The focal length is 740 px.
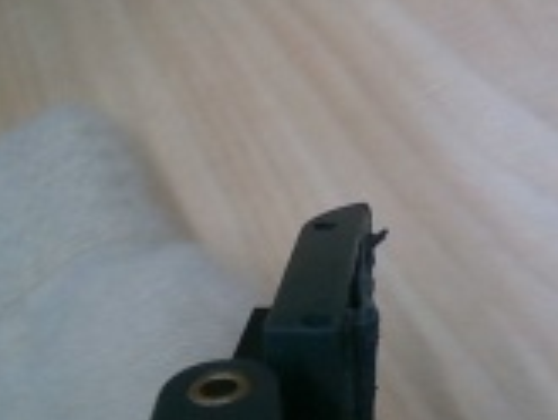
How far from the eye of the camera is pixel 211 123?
182 millimetres

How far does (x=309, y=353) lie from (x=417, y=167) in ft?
0.324

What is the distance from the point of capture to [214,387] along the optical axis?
73 mm

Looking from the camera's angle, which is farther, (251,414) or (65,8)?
(65,8)

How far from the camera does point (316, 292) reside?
3.19 inches

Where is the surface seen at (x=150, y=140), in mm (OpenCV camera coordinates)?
(-30, -17, 184)

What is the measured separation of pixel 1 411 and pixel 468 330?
9.3 cm

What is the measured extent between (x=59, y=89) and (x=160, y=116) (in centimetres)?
2.9

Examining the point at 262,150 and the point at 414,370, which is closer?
the point at 414,370

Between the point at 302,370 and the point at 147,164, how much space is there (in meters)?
0.114

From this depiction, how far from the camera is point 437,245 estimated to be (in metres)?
0.156

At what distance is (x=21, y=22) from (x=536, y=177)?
142mm

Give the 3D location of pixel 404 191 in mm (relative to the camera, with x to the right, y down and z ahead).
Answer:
(28, -4, 163)

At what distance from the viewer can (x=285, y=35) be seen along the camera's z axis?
19.1cm

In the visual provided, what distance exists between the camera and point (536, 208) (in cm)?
15.5

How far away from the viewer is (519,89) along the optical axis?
0.170 m

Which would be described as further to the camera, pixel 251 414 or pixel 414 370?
pixel 414 370

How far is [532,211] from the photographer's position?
155 mm

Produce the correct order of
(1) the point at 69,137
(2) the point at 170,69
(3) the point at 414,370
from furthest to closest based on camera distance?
(2) the point at 170,69
(1) the point at 69,137
(3) the point at 414,370

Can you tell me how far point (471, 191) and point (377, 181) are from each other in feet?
0.071

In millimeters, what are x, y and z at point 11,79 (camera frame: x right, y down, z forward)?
(-66, -33, 201)

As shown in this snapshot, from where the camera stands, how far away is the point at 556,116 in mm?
165

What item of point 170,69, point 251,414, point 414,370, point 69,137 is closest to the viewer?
point 251,414
